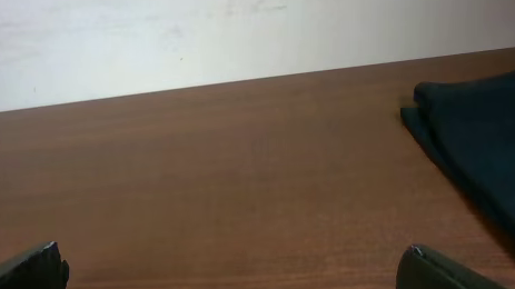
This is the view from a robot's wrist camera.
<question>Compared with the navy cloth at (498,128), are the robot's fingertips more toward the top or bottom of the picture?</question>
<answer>Bottom</answer>
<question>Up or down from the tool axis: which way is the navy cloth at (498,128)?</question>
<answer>Down</answer>
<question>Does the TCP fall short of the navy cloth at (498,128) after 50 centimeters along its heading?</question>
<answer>No</answer>
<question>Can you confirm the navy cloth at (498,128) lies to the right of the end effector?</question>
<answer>Yes</answer>
